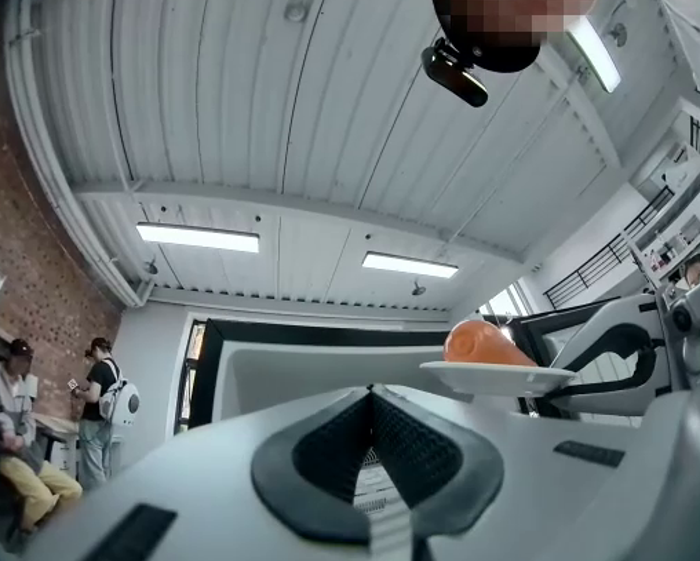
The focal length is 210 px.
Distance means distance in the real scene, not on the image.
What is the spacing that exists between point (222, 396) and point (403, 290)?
3.37 m

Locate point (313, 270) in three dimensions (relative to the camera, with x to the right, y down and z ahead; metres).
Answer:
(-0.483, -0.129, 2.740)

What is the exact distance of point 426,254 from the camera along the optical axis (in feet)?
8.63

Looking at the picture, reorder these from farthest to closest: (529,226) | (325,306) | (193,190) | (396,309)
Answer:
(396,309) > (325,306) > (529,226) > (193,190)

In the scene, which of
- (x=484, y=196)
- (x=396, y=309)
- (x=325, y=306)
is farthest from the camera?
(x=396, y=309)

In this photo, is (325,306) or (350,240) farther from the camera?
(325,306)

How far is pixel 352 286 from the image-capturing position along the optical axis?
312.4 centimetres

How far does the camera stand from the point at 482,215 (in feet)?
6.89

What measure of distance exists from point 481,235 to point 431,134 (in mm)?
1512

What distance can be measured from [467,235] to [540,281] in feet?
22.75

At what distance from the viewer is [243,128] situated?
4.236ft

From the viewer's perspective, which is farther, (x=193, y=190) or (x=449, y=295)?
(x=449, y=295)

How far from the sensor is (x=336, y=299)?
11.235 feet

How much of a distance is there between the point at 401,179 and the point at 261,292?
2503 millimetres

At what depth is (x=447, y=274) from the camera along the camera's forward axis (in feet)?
7.73

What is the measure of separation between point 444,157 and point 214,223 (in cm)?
231.9

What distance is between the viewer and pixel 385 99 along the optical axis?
1.22m

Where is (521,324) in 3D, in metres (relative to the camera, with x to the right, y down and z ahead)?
(0.250, 0.064, 0.245)

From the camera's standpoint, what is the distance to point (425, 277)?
3.10m

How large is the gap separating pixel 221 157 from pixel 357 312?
291.4cm

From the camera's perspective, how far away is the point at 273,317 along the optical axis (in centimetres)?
324.1

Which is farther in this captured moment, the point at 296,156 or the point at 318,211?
the point at 318,211

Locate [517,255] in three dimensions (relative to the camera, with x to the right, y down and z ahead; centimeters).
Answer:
(261.5, -41.2, 268.8)
